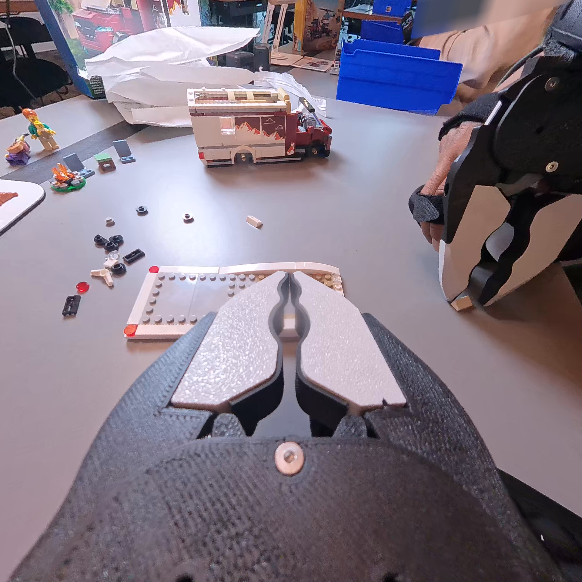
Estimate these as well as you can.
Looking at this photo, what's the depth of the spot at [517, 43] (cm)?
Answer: 58.3
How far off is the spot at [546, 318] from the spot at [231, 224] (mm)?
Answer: 297
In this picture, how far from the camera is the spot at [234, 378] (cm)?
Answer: 7.0
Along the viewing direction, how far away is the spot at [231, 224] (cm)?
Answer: 25.5
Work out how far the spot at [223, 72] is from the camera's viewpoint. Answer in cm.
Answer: 39.7
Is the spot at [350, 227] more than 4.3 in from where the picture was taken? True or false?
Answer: True
